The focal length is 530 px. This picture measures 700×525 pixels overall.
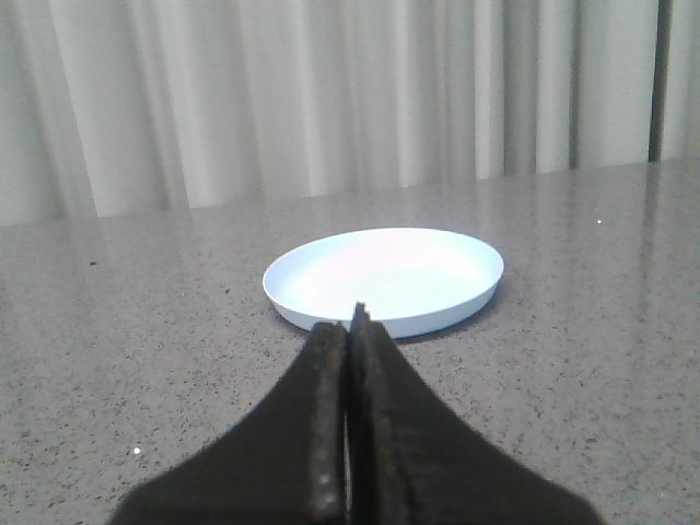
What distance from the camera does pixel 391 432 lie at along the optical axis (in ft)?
0.243

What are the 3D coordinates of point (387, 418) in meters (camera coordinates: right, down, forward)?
(0.005, 0.026, 0.078)

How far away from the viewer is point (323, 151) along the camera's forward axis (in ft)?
2.430

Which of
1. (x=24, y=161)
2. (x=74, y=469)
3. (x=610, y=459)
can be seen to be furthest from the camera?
(x=24, y=161)

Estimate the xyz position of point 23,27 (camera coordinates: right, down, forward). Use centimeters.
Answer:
(-42.4, -27.3, 69.9)

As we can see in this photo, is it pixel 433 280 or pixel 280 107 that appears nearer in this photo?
pixel 433 280

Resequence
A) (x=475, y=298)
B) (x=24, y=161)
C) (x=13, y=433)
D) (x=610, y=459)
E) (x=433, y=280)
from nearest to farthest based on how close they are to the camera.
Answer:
(x=610, y=459), (x=13, y=433), (x=475, y=298), (x=433, y=280), (x=24, y=161)

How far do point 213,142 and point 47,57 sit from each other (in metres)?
0.233

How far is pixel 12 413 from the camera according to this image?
30.9 centimetres

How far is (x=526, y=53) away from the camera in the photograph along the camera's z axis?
0.731 metres

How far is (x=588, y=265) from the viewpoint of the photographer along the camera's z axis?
43.2 centimetres

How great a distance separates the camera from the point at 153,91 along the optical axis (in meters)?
0.721

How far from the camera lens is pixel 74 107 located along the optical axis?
0.704 m

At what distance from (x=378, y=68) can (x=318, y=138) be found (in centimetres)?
12.3

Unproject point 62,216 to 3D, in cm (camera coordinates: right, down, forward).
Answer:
(-41.1, -3.2, 77.2)

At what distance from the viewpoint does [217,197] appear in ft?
2.472

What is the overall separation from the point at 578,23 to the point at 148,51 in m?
0.570

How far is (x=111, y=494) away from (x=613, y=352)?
0.884 feet

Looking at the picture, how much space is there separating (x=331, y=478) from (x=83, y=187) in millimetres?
788

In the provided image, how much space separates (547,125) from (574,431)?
0.584 meters

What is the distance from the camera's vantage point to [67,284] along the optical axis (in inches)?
20.01

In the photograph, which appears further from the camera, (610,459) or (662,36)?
(662,36)
